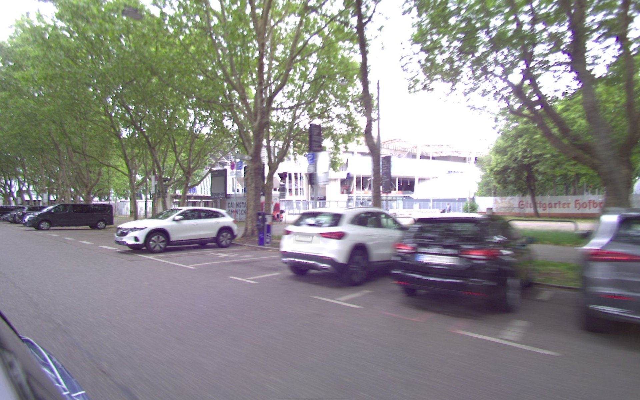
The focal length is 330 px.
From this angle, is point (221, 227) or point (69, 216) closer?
point (221, 227)

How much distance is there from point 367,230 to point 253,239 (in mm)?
9772

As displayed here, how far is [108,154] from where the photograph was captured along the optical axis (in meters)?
26.2

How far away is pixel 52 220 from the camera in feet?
77.8

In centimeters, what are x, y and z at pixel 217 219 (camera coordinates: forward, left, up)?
(1322, 388, -80)

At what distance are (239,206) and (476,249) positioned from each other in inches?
1148

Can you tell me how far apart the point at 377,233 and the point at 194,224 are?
777cm

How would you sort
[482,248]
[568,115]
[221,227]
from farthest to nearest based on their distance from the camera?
[568,115] → [221,227] → [482,248]

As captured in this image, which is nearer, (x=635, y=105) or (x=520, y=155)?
(x=635, y=105)

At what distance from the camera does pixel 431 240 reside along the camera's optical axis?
4.80 meters

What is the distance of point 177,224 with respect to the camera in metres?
11.9

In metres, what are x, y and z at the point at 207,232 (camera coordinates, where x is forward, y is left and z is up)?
(12.78, 4.12, -1.25)

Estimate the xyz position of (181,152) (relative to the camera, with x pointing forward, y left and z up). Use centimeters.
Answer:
(4161, 1670, 560)

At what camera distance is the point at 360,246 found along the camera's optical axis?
692 cm

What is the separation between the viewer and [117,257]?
10.0 metres

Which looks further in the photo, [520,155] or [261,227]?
[520,155]

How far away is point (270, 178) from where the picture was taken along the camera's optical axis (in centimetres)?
2673

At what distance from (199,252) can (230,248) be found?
154 centimetres

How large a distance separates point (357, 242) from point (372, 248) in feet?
1.89

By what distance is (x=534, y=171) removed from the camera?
2972 cm

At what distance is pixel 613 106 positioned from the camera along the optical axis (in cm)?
1406

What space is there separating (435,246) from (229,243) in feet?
33.5

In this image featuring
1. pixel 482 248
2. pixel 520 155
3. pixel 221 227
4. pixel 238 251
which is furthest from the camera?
pixel 520 155
